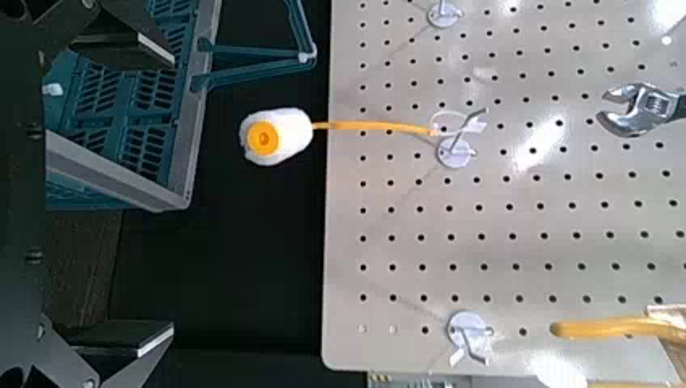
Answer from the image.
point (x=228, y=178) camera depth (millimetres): 417
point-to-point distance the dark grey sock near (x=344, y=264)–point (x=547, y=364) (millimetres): not in view
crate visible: yes
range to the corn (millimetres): no corn in this image
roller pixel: (x=275, y=136)
